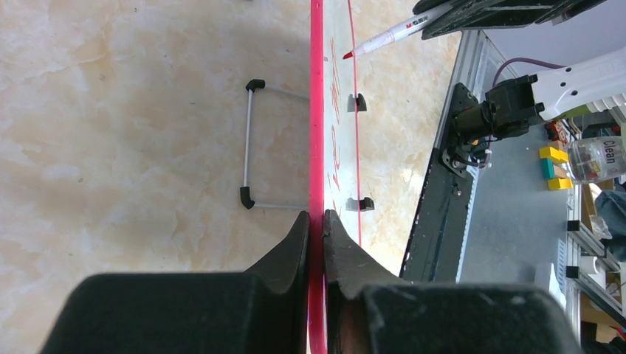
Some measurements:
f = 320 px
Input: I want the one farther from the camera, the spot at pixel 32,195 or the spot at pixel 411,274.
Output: spot at pixel 411,274
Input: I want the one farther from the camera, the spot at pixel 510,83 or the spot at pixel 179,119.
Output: spot at pixel 510,83
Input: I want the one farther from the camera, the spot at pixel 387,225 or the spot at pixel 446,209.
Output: spot at pixel 446,209
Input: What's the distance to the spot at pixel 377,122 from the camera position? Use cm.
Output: 50.5
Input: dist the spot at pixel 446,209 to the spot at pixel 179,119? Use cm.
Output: 44.8
